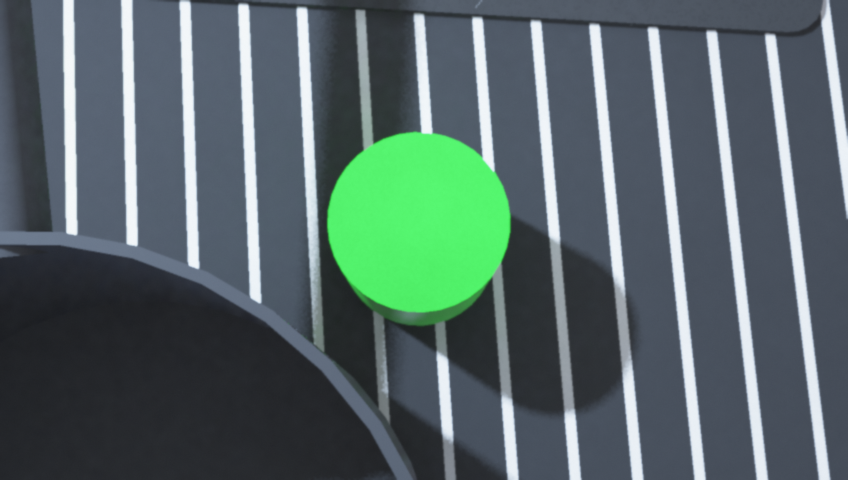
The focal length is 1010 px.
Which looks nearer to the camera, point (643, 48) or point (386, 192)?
point (386, 192)

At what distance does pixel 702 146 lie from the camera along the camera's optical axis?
35.3 cm

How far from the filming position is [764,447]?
337mm

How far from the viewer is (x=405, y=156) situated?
29.3 centimetres

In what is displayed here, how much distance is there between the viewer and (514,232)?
348 millimetres

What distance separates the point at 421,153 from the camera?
0.293m

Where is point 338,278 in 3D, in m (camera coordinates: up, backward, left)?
(-0.013, -0.345, 0.029)

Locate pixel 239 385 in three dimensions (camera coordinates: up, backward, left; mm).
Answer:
(-48, -335, 61)

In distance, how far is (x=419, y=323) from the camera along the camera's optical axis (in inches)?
13.13

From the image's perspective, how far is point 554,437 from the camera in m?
0.337

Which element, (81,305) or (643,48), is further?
(643,48)

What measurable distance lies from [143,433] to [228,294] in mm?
126

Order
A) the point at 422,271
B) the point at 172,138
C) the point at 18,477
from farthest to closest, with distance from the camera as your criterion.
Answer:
the point at 172,138
the point at 18,477
the point at 422,271

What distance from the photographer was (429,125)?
1.159 feet

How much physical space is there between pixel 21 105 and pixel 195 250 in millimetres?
118

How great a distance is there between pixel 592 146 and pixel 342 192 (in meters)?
0.104

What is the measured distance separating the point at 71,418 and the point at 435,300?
13.5 centimetres
